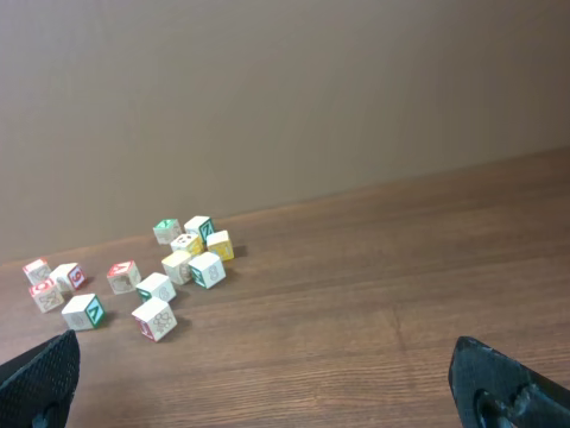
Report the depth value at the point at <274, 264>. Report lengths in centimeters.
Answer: 47.9 centimeters
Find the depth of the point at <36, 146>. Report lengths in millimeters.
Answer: 588 millimeters
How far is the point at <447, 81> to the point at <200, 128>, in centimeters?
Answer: 36.7 centimeters
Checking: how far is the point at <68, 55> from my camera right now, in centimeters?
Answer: 53.0 centimeters
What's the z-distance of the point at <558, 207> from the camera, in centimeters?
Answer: 45.8 centimeters
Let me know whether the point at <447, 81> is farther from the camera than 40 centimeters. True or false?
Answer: true
